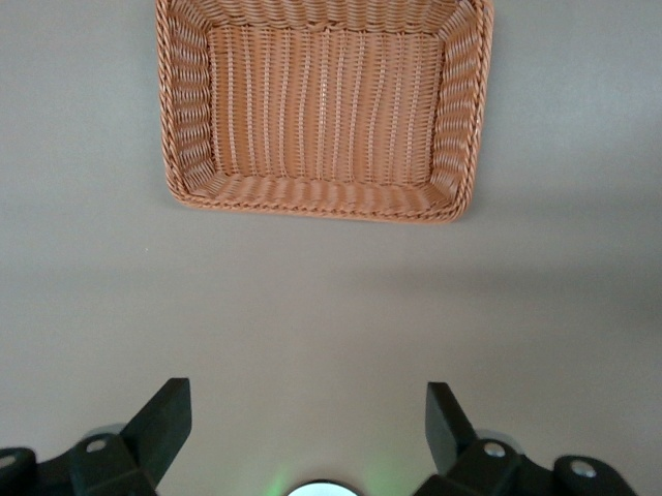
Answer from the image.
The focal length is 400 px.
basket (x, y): 322,202
